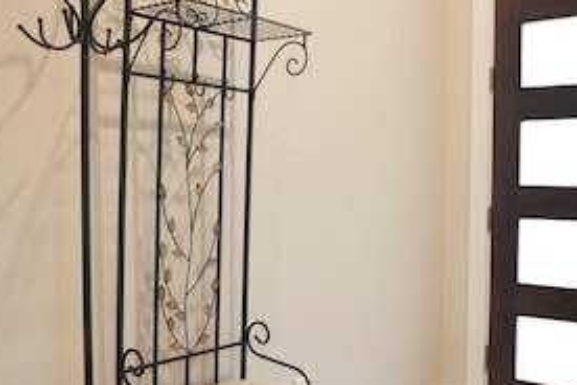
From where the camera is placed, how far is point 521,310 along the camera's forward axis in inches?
123

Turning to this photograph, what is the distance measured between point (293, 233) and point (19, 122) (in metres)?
1.08

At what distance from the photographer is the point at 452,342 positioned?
337cm

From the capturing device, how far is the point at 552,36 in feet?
9.93

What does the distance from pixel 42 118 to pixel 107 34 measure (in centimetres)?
29

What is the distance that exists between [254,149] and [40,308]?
893 mm

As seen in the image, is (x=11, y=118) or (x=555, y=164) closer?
(x=11, y=118)

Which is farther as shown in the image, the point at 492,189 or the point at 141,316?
the point at 492,189

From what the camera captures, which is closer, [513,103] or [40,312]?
[40,312]

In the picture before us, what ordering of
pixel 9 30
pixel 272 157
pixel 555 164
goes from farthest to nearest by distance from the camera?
1. pixel 555 164
2. pixel 272 157
3. pixel 9 30

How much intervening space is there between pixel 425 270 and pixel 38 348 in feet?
6.38

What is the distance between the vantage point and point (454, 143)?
337 cm

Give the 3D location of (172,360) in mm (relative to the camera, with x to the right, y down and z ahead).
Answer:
(-342, 516, 2117)

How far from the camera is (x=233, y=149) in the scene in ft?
7.72

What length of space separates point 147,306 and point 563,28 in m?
2.22

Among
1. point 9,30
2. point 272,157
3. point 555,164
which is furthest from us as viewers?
point 555,164

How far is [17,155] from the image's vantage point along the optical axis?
182cm

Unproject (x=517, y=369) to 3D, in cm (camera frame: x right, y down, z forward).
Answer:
(112, 87, 314)

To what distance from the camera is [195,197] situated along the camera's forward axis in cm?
223

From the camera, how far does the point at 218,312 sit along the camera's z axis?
2253 millimetres

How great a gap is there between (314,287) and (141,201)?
87 centimetres

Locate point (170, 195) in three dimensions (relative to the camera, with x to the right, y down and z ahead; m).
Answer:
(-0.35, 0.01, 2.15)

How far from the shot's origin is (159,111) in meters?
2.10
